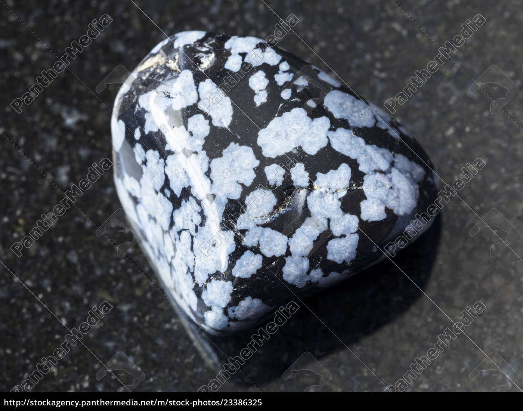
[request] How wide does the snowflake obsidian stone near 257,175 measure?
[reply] Just about 2.2 cm.
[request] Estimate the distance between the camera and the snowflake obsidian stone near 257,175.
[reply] Around 5.4 cm.
